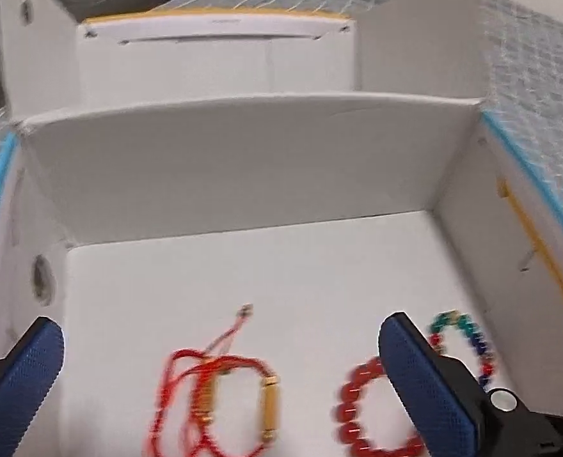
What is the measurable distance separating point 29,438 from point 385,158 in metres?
0.300

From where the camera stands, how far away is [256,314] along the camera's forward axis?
0.270 meters

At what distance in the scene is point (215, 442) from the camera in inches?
8.24

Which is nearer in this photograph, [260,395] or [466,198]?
[260,395]

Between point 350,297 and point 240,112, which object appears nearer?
point 240,112

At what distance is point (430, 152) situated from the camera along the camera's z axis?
0.299 metres

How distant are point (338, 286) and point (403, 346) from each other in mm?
192

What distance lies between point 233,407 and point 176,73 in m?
0.355

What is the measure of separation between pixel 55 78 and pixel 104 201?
0.134 meters

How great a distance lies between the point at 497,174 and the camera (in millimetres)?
267

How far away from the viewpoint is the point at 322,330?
10.59 inches

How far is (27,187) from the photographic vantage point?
0.203 meters

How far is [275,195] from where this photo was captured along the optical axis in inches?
11.58

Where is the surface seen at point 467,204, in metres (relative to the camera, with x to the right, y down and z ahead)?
(0.159, -0.019, 0.309)

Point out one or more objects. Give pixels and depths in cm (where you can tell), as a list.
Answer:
- red bead bracelet (370, 428)
- white open box (249, 172): 27.0 cm
- multicoloured bead bracelet (472, 345)

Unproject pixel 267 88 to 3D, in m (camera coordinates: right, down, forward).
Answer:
(-0.014, -0.166, 0.448)

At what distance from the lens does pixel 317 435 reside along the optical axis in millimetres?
221

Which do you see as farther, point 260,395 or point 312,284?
point 312,284
